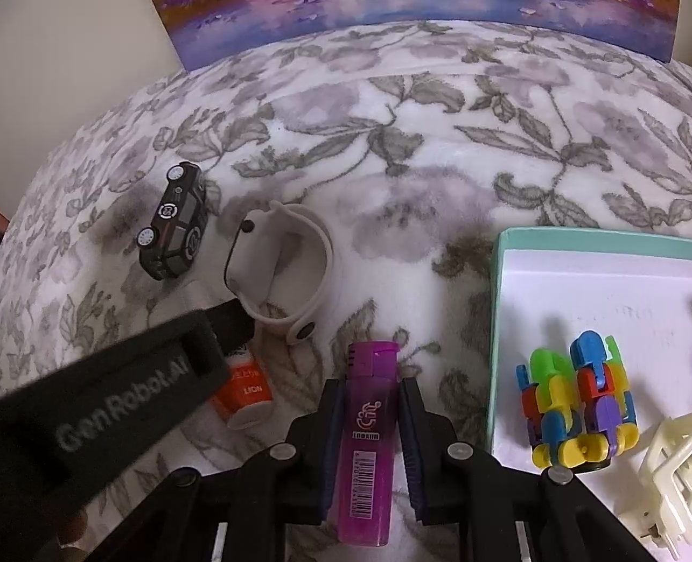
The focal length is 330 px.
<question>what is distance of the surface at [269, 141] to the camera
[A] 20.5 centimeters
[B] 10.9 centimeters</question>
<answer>A</answer>
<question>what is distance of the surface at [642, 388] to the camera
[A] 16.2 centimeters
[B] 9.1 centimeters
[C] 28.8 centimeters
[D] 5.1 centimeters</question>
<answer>B</answer>
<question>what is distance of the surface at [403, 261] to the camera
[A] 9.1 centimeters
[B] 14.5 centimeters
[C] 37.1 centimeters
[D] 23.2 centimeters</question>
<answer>B</answer>
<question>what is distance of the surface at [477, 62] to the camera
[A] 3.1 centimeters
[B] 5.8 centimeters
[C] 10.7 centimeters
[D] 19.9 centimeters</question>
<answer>D</answer>
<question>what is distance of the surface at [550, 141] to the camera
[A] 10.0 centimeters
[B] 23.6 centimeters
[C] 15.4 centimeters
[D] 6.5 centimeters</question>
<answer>C</answer>
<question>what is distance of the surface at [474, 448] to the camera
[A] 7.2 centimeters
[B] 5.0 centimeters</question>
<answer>A</answer>
